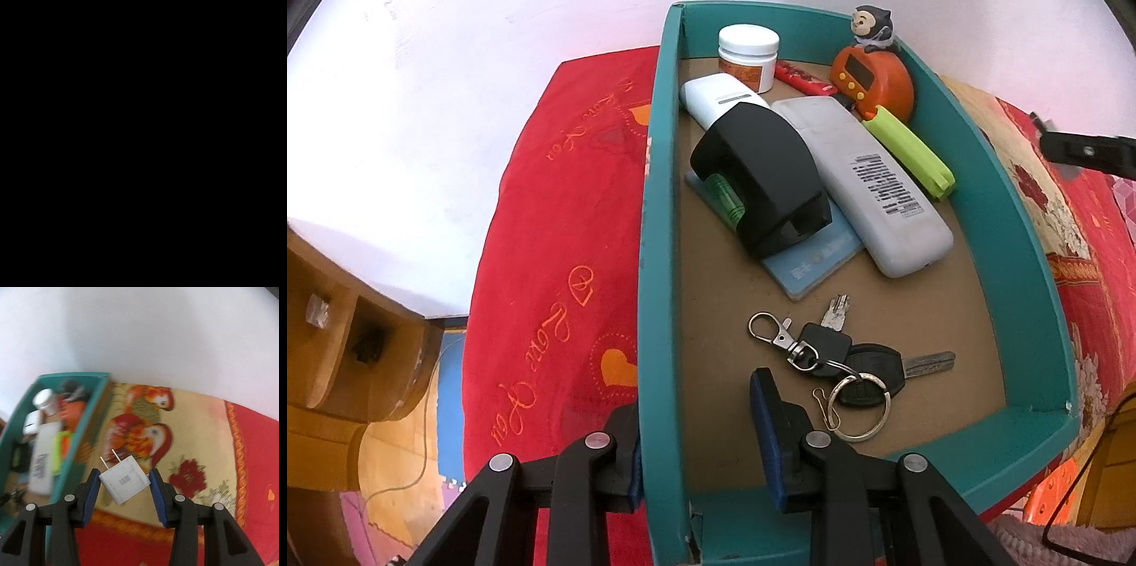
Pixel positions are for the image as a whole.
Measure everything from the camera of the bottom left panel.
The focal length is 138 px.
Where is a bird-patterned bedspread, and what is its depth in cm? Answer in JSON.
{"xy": [143, 429], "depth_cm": 23.8}
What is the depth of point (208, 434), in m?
0.21
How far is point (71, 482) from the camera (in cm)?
19.0
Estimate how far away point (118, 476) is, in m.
0.11
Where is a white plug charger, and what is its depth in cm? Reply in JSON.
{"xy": [124, 483], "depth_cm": 10.6}
